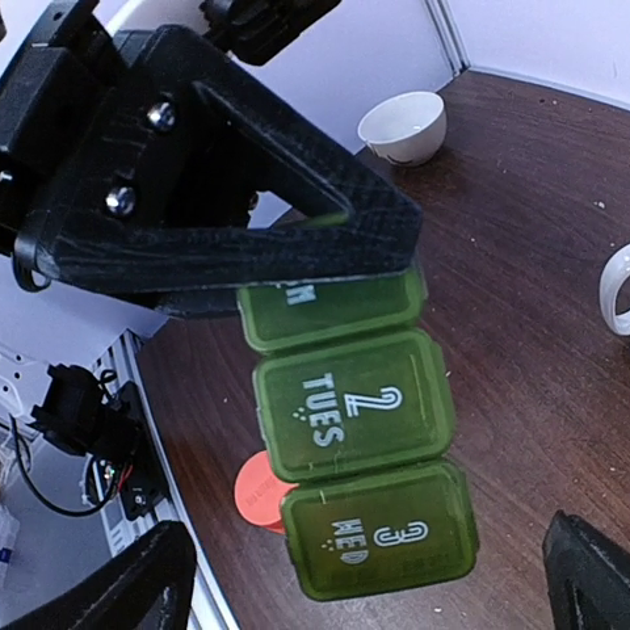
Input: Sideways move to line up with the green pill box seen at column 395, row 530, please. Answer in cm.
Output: Right 0.6 cm
